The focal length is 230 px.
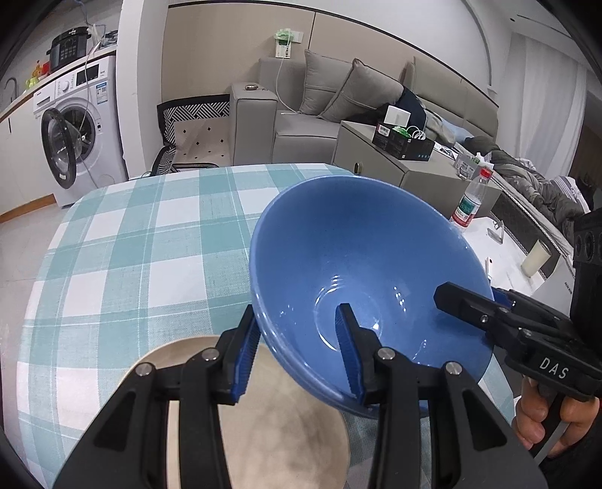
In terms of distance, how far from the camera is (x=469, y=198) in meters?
0.529

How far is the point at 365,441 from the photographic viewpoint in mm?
159

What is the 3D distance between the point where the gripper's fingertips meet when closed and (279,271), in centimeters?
2.8

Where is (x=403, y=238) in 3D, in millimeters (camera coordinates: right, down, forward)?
(92, -10, 189)

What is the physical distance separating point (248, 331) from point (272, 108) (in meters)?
0.999

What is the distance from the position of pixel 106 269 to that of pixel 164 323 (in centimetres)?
14.0

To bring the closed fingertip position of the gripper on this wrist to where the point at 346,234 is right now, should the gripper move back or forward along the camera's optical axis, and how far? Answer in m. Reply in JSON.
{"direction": "forward", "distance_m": 0.061}

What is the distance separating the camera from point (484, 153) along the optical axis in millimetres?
1200

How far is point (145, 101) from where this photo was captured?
0.894 meters

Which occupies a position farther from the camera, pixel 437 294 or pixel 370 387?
pixel 437 294

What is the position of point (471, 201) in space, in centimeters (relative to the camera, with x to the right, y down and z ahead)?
(50.3, -14.1, 52.7)

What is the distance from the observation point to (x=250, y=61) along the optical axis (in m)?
1.191

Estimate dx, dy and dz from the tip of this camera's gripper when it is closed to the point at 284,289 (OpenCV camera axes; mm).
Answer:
(-10, -10, 17)

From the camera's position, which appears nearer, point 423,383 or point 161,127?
point 423,383

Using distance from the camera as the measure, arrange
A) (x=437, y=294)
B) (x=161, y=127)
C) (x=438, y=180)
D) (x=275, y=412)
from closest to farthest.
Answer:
1. (x=437, y=294)
2. (x=275, y=412)
3. (x=438, y=180)
4. (x=161, y=127)

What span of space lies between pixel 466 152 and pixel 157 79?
7.188 ft

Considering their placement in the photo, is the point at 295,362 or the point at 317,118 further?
the point at 317,118

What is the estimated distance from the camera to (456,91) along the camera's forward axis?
5.016 feet

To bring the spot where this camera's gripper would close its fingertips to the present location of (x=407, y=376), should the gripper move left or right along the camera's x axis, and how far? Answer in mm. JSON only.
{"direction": "right", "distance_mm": 37}

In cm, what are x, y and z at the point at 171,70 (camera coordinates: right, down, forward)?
(-89.2, -124.5, 104.8)

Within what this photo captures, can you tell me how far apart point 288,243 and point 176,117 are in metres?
1.744

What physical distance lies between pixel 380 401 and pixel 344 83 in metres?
1.431

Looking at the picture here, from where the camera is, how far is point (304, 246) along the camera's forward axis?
0.168m

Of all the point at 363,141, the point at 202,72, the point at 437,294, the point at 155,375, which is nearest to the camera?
the point at 155,375

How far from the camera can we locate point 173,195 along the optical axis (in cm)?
38.2

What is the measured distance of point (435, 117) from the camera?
3.728 feet

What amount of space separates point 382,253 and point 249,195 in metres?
0.290
